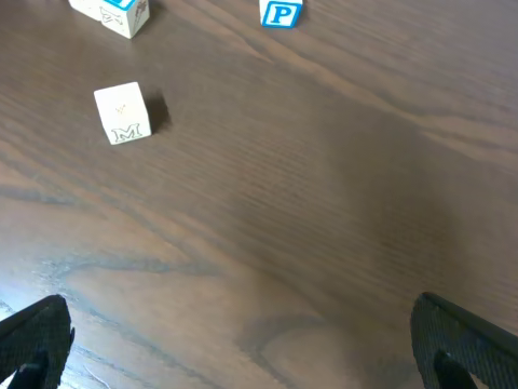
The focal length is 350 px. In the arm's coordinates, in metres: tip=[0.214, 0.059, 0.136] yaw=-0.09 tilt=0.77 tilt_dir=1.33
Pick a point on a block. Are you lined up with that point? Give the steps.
Block: at (120, 101)
Where the gripper would land if lowered vertically: (205, 318)
Gap right in the image ~ -0.065 m
Gap up in the image ~ 0.140 m
Image right, in the arm's axes = (cos(yaw), sin(yaw)) = (cos(-0.09), sin(-0.09)) = (0.996, -0.090)
Image up, in the arm's axes = (-sin(yaw), cos(yaw)) = (0.090, 0.996)
Move = gap right * image right + gap up * image up = -0.065 * (0.996, -0.090) + 0.140 * (0.090, 0.996) = (-0.052, 0.145) m
New position = tip + move = (0.214, 0.059) + (-0.052, 0.145) = (0.162, 0.204) m
Length of the move = sqrt((-0.052)**2 + 0.145**2) = 0.154 m
Lined up (within 0.02 m)? 0.154 >= 0.02, so no
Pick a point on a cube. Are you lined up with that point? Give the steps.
Cube: at (126, 17)
Where the gripper would land if lowered vertically: (205, 318)
Gap right in the image ~ -0.069 m
Gap up in the image ~ 0.215 m
Image right, in the arm's axes = (cos(yaw), sin(yaw)) = (cos(-0.09), sin(-0.09)) = (0.996, -0.090)
Image up, in the arm's axes = (-sin(yaw), cos(yaw)) = (0.090, 0.996)
Move = gap right * image right + gap up * image up = -0.069 * (0.996, -0.090) + 0.215 * (0.090, 0.996) = (-0.049, 0.220) m
New position = tip + move = (0.214, 0.059) + (-0.049, 0.220) = (0.165, 0.279) m
Length of the move = sqrt((-0.049)**2 + 0.220**2) = 0.225 m
Lined up (within 0.02 m)? 0.225 >= 0.02, so no
